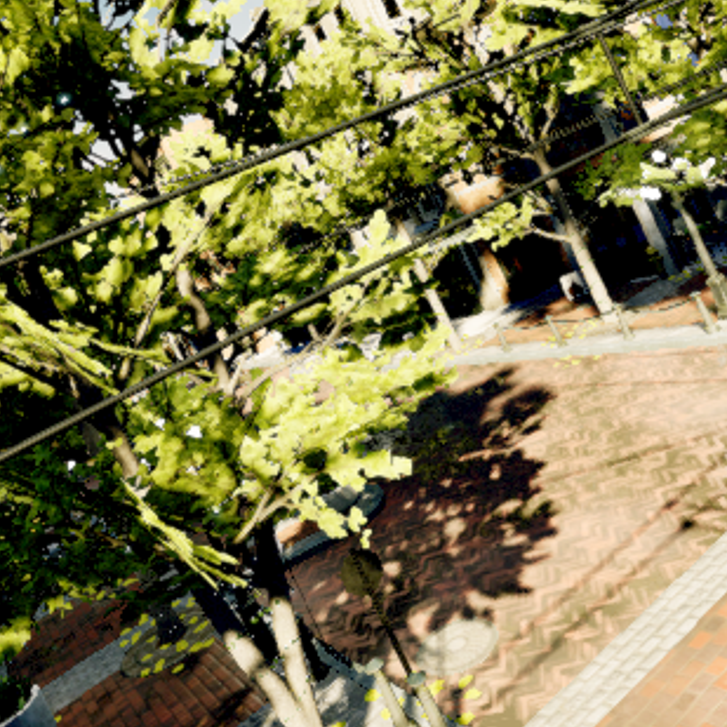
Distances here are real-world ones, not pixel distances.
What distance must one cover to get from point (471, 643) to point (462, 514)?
3628mm

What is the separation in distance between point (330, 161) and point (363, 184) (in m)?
1.43

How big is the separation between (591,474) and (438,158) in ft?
29.6

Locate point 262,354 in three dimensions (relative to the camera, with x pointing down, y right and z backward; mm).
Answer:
(-683, -6102, -44271)

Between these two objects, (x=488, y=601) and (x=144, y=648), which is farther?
(x=144, y=648)

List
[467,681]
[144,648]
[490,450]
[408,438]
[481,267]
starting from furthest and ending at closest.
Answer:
[481,267]
[408,438]
[490,450]
[144,648]
[467,681]

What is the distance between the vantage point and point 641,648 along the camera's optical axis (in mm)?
8626

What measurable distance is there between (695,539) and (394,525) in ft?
17.5

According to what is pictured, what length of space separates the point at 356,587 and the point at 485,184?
1943 centimetres

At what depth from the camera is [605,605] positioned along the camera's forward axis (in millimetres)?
9528

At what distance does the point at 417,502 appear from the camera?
14576 millimetres

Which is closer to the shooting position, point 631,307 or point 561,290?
point 631,307

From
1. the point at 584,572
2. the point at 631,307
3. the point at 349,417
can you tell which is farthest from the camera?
the point at 631,307

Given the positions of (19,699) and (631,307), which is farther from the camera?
(631,307)

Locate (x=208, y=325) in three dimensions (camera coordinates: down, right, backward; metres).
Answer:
(-0.41, -1.62, -7.66)

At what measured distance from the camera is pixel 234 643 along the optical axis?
289 inches

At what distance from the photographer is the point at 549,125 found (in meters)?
20.1

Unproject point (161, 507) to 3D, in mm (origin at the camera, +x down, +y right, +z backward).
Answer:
(1185, -1721, -6343)

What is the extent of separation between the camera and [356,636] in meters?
11.1

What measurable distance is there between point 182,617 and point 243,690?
11.0 ft

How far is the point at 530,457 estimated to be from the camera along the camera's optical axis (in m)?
14.4

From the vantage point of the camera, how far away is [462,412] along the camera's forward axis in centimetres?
1846

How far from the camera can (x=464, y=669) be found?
30.9ft
